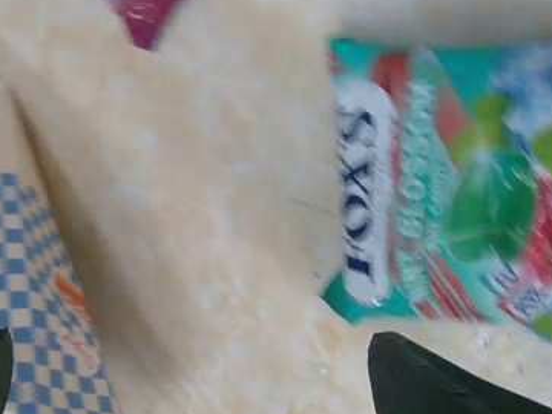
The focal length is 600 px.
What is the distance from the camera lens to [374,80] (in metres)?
0.257

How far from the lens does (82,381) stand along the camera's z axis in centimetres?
34.5

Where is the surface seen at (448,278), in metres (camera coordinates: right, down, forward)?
(0.071, 0.030, 0.256)

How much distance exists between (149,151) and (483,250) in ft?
0.724

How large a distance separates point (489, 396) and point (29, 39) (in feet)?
1.345

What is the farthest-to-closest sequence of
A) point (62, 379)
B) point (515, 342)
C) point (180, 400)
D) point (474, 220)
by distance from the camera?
1. point (180, 400)
2. point (62, 379)
3. point (515, 342)
4. point (474, 220)

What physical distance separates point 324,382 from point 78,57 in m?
0.262

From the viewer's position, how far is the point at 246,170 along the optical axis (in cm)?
34.4

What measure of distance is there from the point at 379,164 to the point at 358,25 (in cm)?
6.8

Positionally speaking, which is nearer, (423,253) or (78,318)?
(423,253)

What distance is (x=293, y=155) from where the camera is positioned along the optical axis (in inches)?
12.73

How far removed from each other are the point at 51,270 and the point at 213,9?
7.73 inches

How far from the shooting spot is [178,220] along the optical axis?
386mm

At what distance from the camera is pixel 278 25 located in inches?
12.08

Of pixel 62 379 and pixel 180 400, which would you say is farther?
pixel 180 400

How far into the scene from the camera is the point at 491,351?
291 mm

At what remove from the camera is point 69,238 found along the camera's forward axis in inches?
18.21

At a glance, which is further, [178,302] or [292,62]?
[178,302]

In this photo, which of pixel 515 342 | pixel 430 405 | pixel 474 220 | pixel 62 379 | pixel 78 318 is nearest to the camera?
pixel 430 405

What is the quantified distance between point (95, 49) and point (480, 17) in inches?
9.30

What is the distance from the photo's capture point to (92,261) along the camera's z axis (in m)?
0.454

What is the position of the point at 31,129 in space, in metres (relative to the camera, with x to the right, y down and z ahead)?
(-0.187, -0.060, 0.449)

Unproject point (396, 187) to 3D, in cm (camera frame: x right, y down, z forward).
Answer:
(4.9, -0.7, 25.8)
